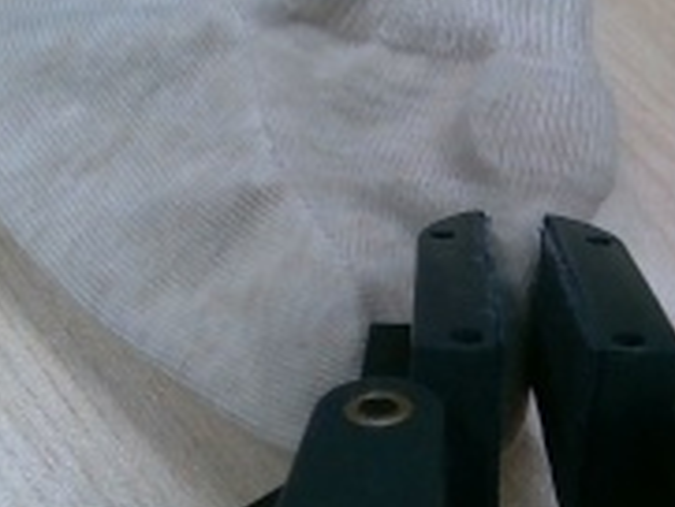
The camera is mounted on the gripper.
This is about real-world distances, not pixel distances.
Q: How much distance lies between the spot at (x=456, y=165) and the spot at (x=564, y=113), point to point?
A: 19 mm
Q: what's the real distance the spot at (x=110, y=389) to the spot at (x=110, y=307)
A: 15 mm
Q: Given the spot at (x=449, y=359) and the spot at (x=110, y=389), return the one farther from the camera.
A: the spot at (x=110, y=389)
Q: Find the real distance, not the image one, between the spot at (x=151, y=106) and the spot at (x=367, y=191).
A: 34 mm
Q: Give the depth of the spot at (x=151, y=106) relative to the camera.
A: 117 mm
